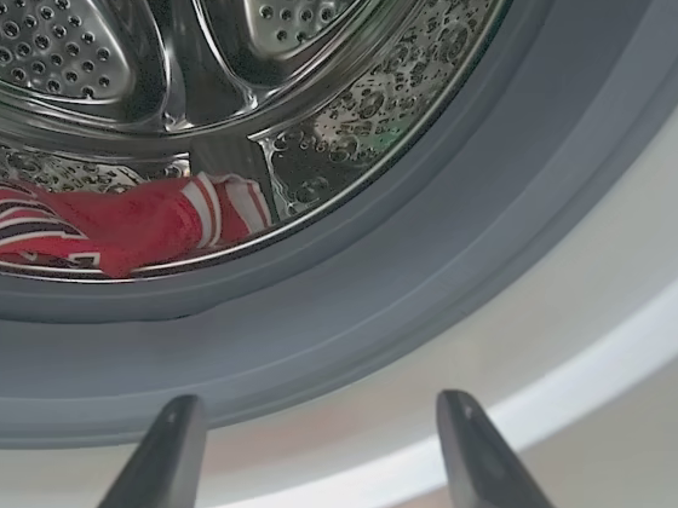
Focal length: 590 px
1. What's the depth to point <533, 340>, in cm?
21.6 centimeters
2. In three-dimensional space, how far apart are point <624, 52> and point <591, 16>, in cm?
1.5 centimeters
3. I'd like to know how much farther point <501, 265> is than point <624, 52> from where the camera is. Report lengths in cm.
2.8 centimeters
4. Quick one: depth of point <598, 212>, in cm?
17.6 centimeters
